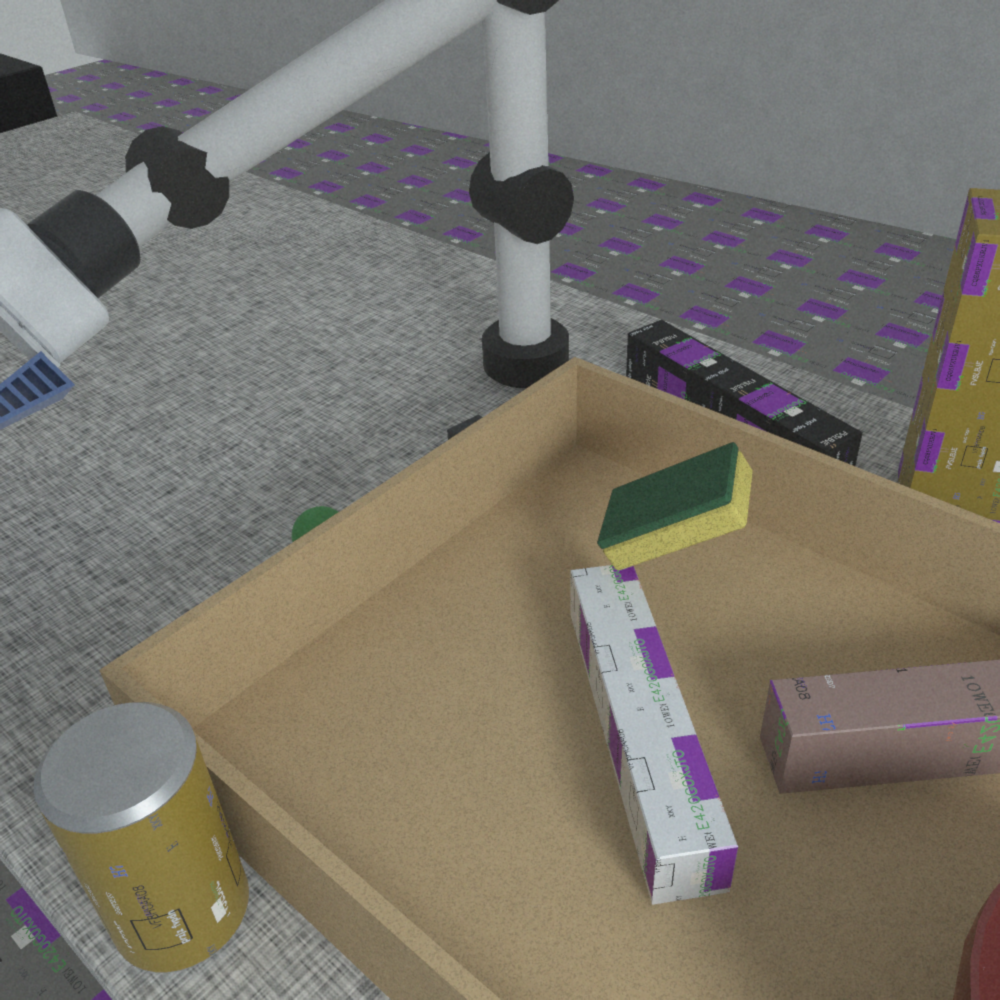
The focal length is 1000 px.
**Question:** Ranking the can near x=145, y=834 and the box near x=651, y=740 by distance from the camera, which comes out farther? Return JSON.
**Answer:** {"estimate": "box"}

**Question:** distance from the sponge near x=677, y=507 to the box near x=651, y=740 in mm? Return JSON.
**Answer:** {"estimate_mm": 138}

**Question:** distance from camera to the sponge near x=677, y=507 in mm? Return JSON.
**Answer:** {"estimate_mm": 577}

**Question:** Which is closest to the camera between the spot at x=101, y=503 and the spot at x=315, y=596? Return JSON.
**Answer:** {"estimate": "spot at x=315, y=596"}

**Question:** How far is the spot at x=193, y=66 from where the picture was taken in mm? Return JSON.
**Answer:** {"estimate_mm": 4263}

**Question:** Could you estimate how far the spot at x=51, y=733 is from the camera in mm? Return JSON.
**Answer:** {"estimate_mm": 586}

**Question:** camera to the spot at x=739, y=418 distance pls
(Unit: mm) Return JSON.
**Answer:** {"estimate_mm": 762}

